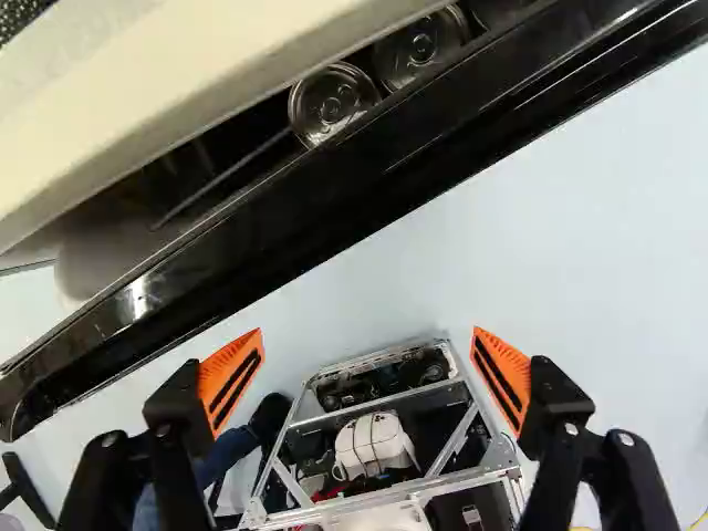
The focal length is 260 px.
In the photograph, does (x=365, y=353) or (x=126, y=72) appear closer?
(x=126, y=72)

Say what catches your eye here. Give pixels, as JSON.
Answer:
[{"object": "can", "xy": [333, 105]}]

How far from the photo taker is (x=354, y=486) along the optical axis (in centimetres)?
61.6

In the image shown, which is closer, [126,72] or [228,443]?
[126,72]

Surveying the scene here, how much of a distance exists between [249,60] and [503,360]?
0.17 m

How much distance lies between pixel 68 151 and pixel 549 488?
20.8cm

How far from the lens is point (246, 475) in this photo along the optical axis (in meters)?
1.23

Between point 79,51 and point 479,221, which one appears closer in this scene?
point 79,51

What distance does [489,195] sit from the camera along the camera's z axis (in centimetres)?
83.0

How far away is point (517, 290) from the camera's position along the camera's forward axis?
35.62 inches

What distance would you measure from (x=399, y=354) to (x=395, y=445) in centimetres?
37.2

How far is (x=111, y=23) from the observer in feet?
0.28

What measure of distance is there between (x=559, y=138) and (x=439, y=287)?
0.56 meters

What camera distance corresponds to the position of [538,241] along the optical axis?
0.86 m

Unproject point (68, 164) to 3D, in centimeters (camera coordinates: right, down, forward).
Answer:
(-11.3, -4.3, 9.7)

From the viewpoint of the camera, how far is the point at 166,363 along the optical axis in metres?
1.08

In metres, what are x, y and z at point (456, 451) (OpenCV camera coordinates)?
(0.180, 0.341, 0.513)

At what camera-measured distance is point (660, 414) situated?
1.01 metres
